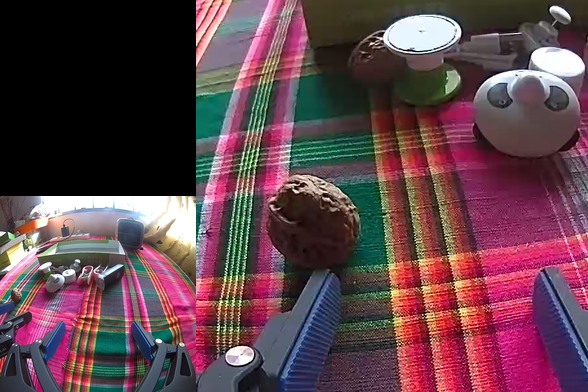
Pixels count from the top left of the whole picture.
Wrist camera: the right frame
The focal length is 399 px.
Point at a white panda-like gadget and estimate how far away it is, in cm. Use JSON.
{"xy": [526, 115], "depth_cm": 15.5}
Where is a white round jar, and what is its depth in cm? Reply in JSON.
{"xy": [557, 66], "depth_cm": 17.4}
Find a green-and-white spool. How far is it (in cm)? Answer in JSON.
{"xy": [426, 59], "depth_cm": 16.8}
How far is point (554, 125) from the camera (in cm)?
15.4
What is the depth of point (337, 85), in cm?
19.4
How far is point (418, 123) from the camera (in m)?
0.175
